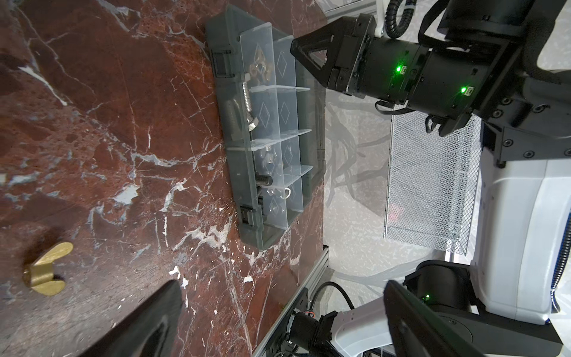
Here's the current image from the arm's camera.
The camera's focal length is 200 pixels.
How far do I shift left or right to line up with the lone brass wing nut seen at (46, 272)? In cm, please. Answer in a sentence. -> To line the gripper up with the lone brass wing nut seen at (46, 272), it needs to move 16.4 cm to the left.
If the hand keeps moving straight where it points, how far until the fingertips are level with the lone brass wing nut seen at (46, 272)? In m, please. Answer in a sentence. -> The forward distance from the fingertips along the gripper's axis to the lone brass wing nut seen at (46, 272) is 0.033 m.
